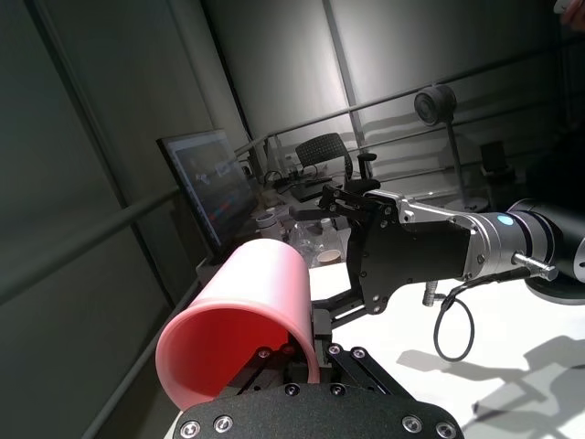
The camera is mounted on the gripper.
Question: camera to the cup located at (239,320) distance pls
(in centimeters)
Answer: About 20.8 centimeters from the camera.

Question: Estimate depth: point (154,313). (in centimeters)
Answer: Estimated at 136.0 centimeters.

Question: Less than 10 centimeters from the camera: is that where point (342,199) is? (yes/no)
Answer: no

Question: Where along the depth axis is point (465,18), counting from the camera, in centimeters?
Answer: I'd estimate 296.1 centimeters.

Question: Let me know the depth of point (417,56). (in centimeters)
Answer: Approximately 316.0 centimeters.

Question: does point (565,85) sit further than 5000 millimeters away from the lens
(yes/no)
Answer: no

